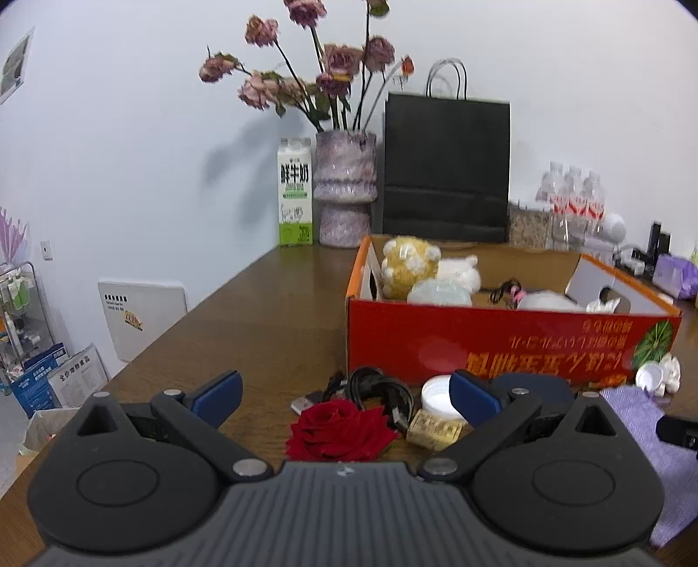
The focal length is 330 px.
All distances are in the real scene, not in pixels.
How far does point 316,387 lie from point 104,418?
18.6 cm

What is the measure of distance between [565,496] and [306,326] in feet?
1.028

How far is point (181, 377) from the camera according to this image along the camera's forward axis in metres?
0.249

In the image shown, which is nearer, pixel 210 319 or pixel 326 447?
pixel 326 447

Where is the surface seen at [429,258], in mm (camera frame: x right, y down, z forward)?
(82, -34, 316)

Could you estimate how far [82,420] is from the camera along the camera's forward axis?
0.209 ft

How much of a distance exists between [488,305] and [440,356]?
0.671 ft

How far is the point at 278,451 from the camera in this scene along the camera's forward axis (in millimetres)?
183

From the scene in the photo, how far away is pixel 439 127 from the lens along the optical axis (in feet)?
1.871

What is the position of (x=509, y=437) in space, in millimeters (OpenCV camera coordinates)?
(41, 37, 69)

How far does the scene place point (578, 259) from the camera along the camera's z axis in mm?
400

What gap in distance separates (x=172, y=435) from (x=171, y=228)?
92.9 cm

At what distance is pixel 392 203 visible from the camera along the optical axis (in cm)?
63.2

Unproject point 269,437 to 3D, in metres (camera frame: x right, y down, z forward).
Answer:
(-0.051, 0.095, 0.194)

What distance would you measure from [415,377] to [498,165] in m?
0.522

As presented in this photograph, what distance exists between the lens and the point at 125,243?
2.902 ft

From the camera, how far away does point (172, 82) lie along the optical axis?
68.9 centimetres

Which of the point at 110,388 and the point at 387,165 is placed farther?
the point at 387,165

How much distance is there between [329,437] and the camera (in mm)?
157

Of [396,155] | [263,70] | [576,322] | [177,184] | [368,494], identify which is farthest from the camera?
[177,184]

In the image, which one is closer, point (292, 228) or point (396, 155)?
point (396, 155)

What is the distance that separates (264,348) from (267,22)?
0.583m

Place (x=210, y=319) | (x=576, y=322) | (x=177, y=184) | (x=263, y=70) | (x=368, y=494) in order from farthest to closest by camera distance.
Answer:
(x=177, y=184) > (x=263, y=70) > (x=210, y=319) > (x=576, y=322) > (x=368, y=494)
